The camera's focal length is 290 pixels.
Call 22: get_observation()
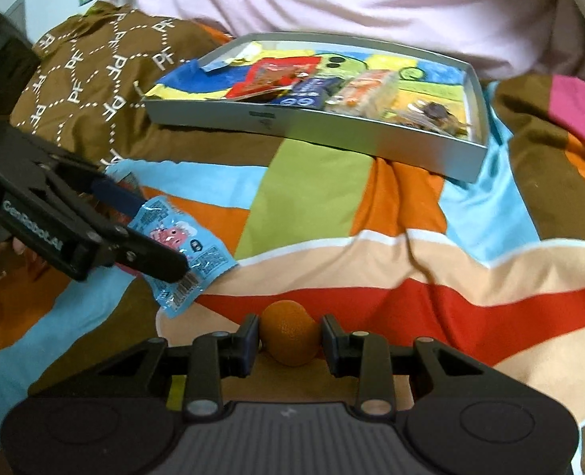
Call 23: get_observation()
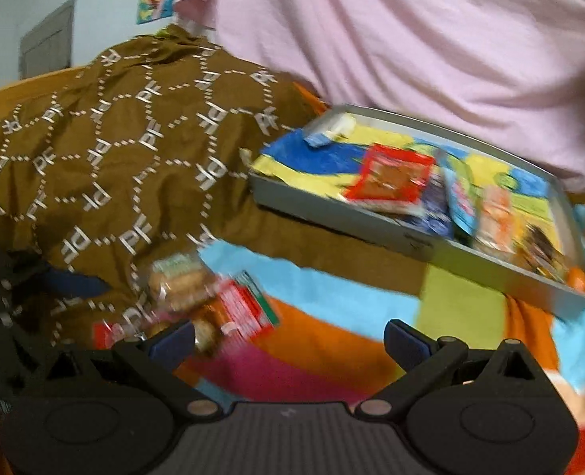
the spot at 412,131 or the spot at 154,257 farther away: spot at 412,131
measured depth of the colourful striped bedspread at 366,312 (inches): 8.4
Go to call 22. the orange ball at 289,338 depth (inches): 5.1
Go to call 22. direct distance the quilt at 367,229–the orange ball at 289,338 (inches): 3.9
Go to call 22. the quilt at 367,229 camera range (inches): 7.7
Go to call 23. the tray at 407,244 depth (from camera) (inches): 9.1
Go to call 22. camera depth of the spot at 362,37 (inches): 13.9
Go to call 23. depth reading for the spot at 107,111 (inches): 11.7
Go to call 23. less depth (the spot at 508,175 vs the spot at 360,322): spot at 360,322
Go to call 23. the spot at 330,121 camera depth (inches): 15.8
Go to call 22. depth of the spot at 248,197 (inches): 8.9
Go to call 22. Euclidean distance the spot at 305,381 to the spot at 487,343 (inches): 4.0
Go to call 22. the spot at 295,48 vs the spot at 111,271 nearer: spot at 111,271
